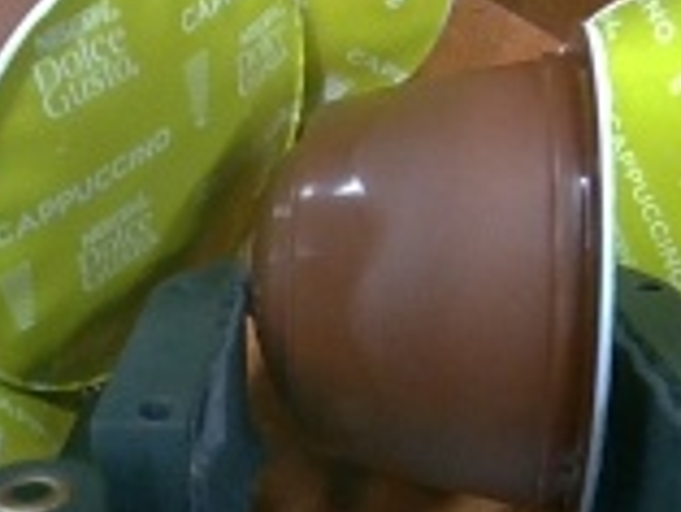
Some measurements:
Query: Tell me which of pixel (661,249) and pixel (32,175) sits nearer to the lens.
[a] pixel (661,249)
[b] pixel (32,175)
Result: b
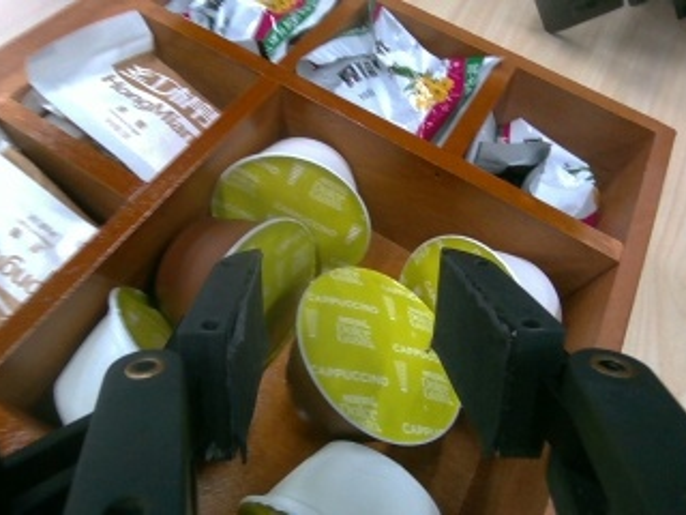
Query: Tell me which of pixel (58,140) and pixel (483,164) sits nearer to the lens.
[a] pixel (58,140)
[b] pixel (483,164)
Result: a
